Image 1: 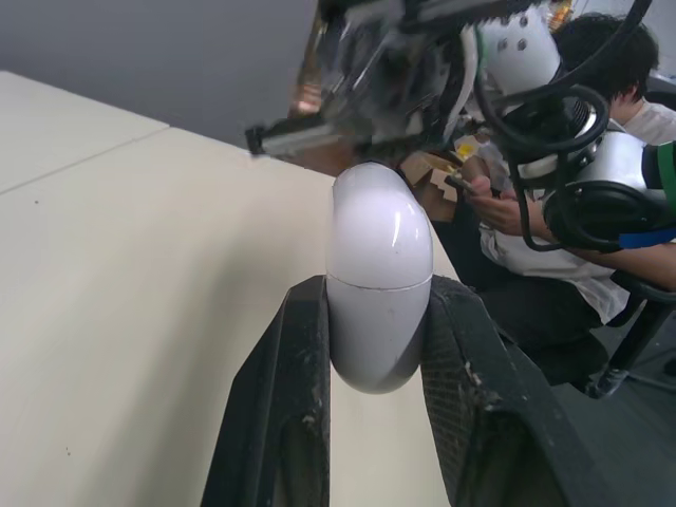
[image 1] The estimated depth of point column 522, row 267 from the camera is 992 millimetres.
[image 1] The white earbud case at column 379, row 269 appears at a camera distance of 75 millimetres.
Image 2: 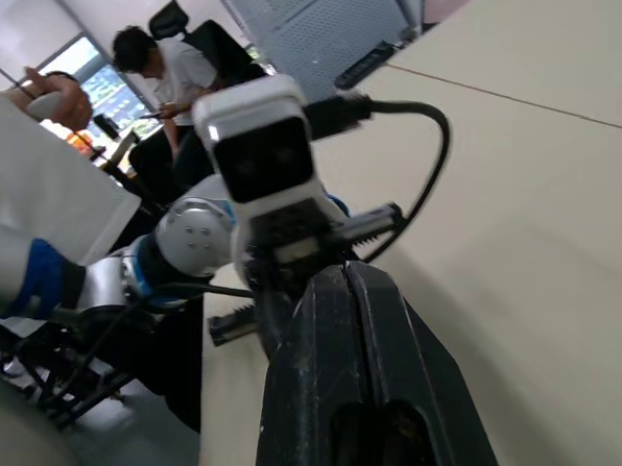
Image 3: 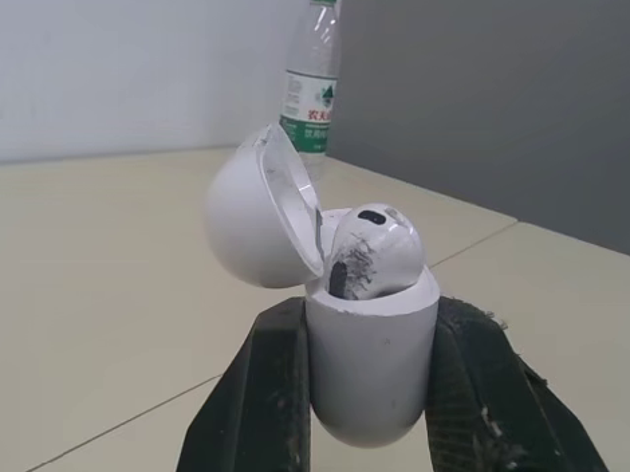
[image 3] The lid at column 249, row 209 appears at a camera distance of 74 millimetres.
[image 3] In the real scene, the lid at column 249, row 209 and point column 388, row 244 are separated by 20 millimetres, point to point.
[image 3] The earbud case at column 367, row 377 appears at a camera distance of 76 millimetres.
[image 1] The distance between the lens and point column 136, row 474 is 171 millimetres.
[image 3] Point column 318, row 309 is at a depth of 76 millimetres.
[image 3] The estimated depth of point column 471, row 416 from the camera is 64 millimetres.
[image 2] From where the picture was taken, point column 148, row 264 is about 337 millimetres away.
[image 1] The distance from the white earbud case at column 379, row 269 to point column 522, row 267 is 1014 millimetres.
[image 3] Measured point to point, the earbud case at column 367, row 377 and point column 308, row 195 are 29 millimetres apart.
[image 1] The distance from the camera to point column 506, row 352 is 65 millimetres.
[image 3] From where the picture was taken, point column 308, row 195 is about 83 millimetres away.
